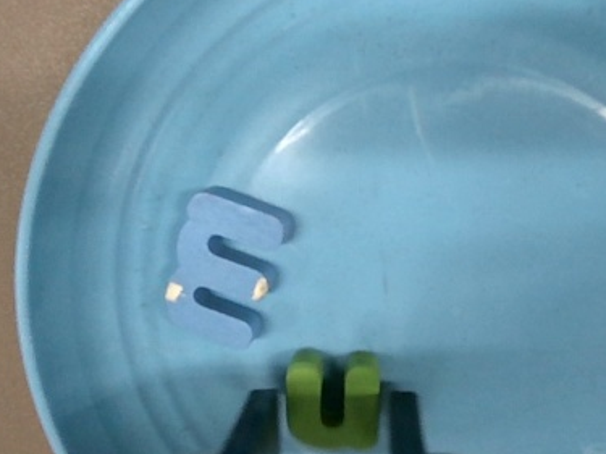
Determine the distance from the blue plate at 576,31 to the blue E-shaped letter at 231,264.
95 mm

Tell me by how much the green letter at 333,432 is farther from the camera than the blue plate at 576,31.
26 mm

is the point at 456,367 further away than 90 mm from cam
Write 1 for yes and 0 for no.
1

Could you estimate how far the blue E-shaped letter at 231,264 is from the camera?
152 mm

